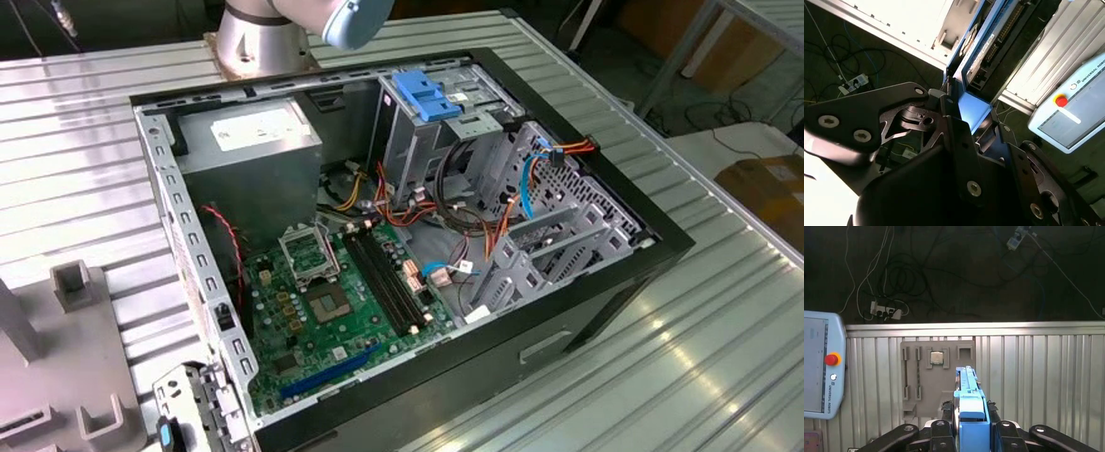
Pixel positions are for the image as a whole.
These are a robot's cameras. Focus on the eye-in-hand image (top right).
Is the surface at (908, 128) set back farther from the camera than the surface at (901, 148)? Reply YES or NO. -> NO
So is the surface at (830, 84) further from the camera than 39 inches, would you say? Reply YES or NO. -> YES
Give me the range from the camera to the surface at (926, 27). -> 18.0 inches
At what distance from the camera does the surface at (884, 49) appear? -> 49.6 inches
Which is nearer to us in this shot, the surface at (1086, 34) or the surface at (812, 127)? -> The surface at (812, 127)
